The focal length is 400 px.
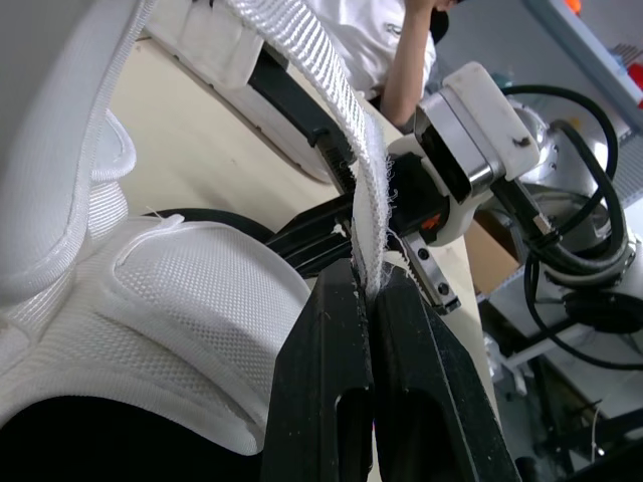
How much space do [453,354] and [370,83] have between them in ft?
3.349

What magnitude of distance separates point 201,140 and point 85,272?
17.6 centimetres

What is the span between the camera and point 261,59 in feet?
1.118

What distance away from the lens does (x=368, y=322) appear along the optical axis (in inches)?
2.98

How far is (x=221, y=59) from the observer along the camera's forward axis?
30.0cm

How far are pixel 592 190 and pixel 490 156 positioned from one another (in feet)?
0.399

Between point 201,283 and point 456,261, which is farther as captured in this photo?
point 456,261

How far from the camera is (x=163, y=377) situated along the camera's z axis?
0.278ft

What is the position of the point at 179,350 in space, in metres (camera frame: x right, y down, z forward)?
(-0.033, 0.026, 0.092)

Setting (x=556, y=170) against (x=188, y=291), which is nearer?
(x=188, y=291)

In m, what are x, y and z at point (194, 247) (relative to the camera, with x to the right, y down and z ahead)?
(-0.041, 0.002, 0.126)

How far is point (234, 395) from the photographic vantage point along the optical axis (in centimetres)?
9.2

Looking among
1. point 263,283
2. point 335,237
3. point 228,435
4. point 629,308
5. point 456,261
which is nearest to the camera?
point 228,435

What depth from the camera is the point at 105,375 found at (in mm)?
80

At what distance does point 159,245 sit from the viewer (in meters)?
0.117

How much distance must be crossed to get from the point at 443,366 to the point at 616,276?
293 mm

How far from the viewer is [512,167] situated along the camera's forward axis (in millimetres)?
150

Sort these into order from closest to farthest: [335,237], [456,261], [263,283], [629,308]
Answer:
[263,283] → [335,237] → [629,308] → [456,261]

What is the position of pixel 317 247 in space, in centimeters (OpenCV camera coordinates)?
(-0.2, 0.3, 19.0)

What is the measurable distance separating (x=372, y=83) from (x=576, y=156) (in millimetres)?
843

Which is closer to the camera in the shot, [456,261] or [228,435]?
[228,435]

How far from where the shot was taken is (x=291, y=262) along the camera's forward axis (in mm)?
185

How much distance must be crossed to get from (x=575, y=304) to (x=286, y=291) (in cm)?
27.3
